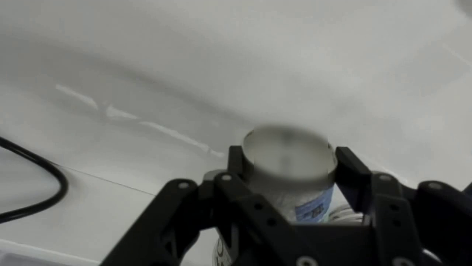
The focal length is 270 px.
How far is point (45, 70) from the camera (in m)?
0.260
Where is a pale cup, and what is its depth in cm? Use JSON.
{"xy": [280, 199], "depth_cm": 14.7}
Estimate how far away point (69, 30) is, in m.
0.234
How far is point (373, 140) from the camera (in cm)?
30.5
